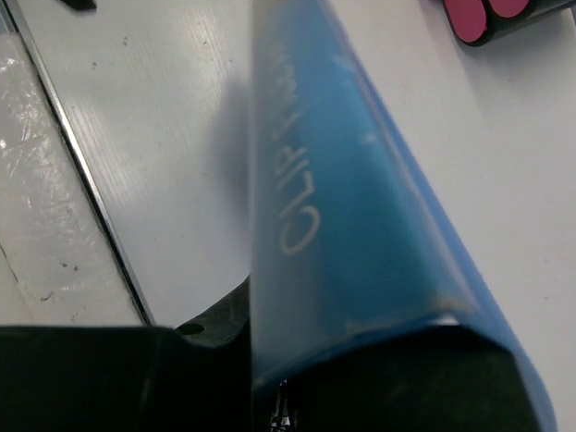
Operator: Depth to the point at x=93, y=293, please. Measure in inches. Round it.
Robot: 15
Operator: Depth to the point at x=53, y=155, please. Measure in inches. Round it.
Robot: 15
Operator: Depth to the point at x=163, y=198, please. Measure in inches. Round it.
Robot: 16
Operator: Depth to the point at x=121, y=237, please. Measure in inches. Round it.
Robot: 15
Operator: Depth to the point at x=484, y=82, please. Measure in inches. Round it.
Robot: 19
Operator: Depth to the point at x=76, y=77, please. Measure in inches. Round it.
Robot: 15
